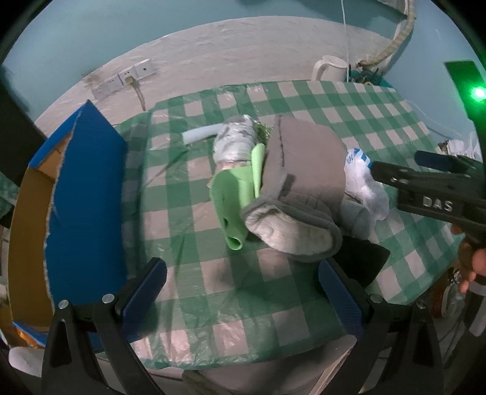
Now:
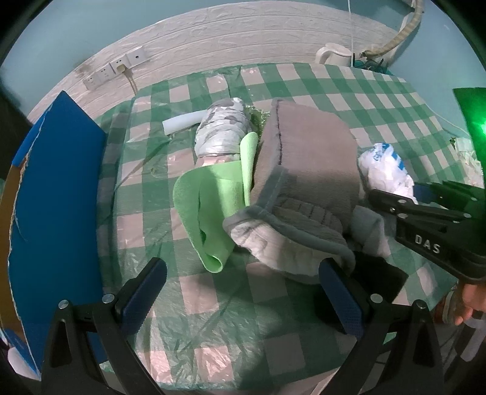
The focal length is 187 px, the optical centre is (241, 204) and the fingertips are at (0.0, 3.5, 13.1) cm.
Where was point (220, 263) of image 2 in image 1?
[240, 243]
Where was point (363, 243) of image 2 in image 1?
[350, 229]
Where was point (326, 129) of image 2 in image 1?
[319, 140]
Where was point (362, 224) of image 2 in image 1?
[349, 213]
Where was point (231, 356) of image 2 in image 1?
[245, 330]
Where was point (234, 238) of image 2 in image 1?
[248, 226]
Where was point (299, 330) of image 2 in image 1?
[303, 304]
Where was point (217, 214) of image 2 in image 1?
[236, 206]
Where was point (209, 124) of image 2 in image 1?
[225, 137]
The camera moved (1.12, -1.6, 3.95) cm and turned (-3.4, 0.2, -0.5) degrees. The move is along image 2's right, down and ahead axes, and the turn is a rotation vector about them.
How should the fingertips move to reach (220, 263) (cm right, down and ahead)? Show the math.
In image 1: (240, 243)
Lens distortion: too large to triangulate
Depth: about 11.7 cm
Right of the camera = (x - centre x) * depth / focal length = (220 - 241) * 11.7 / 187 = -1.3 cm
Down from the camera = (y - centre y) * depth / focal length = (263 - 204) * 11.7 / 187 = 3.7 cm
Offset = (right, down, depth) - fingertips = (-1.3, 3.7, 11.7) - (0.0, 3.5, 13.1) = (-1.3, 0.2, -1.4) cm
Would the fingertips close on that exact spot? yes
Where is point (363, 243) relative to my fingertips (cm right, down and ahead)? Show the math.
In image 1: (350, 229)
Lens distortion: too large to triangulate
Depth: about 12.4 cm
Right of the camera: about 9.7 cm
Down from the camera: about 3.1 cm
Offset = (right, down, depth) - fingertips = (9.7, 3.1, 12.4) - (0.0, 3.5, 13.1) = (9.7, -0.4, -0.7) cm
Would the fingertips close on that exact spot? no
